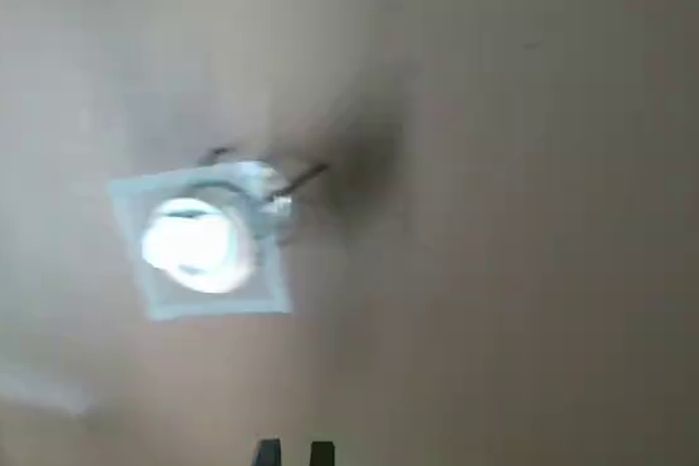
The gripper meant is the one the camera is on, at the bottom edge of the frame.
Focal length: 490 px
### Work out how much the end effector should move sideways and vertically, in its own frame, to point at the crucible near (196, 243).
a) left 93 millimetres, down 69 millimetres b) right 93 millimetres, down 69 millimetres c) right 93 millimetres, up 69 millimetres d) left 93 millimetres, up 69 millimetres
d

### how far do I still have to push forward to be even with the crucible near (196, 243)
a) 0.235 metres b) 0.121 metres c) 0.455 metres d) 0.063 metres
a

